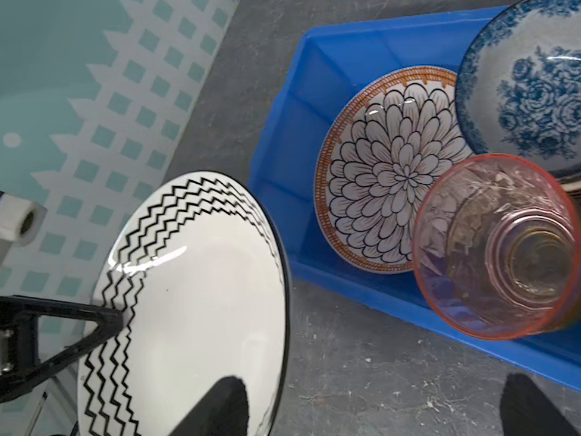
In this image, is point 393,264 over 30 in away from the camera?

no

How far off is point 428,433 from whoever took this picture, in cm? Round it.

Maybe 34 cm.

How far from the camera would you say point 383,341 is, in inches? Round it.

Roughly 15 in.

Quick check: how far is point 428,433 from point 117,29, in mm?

Looks like 740 mm.

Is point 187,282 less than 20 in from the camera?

yes

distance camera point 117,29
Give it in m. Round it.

Roughly 0.74 m.

